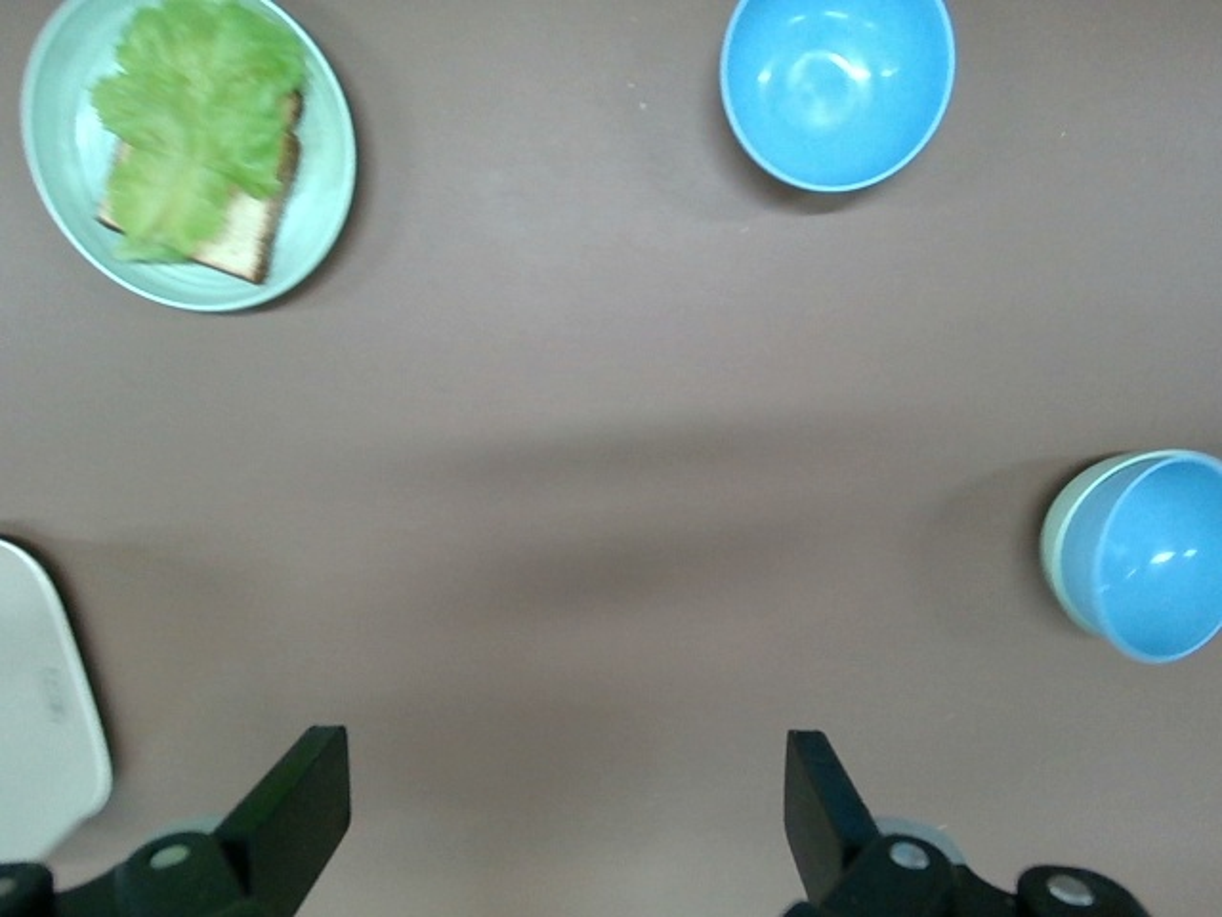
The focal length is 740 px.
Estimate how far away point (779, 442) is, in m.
0.519
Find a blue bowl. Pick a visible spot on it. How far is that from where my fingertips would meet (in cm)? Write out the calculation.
Where the fingertips would meet: pixel (570, 746), depth: about 16.4 cm
Blue bowl: pixel (1152, 554), depth: about 52.5 cm
Ahead = object depth - fingertip depth = 52.5 - 16.4 = 36.1 cm
Right of the fingertips: about 39.4 cm
Down from the fingertips: about 0.1 cm
Distance = sqrt(ahead^2 + right^2 + down^2) = sqrt(36.1^2 + 39.4^2 + 0.1^2) = 53.4 cm
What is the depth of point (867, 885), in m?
0.098
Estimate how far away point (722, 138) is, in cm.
47.6
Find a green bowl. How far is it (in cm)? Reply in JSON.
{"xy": [1054, 547], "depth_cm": 49.9}
